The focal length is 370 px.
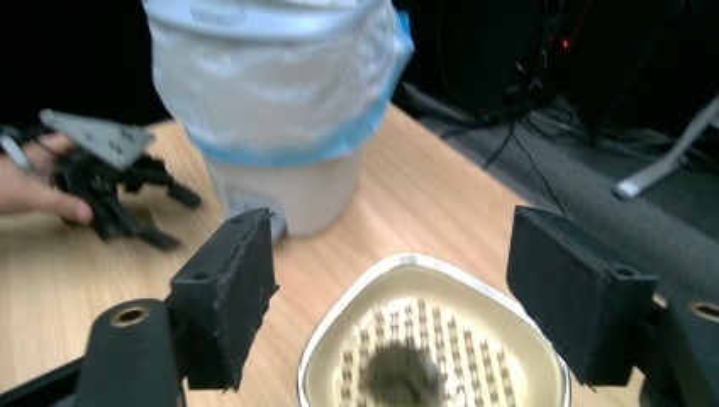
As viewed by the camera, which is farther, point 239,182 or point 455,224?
point 455,224

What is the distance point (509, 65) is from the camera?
1.59m

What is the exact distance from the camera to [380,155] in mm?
568

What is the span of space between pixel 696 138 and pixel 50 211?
223.4 cm

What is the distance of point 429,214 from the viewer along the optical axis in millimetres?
485

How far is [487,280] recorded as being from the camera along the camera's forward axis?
0.42 m

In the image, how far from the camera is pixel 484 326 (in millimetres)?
259

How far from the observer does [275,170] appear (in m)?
0.36

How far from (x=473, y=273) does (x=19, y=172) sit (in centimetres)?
46.6

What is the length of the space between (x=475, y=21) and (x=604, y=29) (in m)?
0.63

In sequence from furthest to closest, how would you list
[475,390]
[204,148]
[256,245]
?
1. [204,148]
2. [475,390]
3. [256,245]

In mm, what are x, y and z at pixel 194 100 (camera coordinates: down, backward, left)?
(-89, -318, 143)

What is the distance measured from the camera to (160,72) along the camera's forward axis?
12.61 inches

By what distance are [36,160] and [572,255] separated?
1.452 ft

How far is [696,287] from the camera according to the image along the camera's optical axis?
1.25 meters

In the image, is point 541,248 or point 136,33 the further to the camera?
point 136,33

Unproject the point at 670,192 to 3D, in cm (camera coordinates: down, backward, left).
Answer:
(-4.6, -158.7, -135.3)
